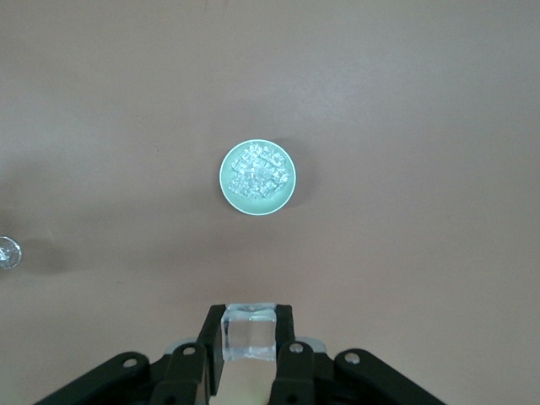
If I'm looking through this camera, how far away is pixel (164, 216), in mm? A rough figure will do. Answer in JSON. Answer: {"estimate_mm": 645}
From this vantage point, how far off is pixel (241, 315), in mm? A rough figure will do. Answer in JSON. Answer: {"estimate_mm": 147}
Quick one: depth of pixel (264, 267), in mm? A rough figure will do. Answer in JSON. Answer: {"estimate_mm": 659}
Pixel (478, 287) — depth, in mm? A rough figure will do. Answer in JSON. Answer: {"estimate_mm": 653}
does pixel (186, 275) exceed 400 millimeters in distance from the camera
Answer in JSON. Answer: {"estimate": true}
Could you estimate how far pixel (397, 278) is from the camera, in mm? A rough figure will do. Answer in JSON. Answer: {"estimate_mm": 654}
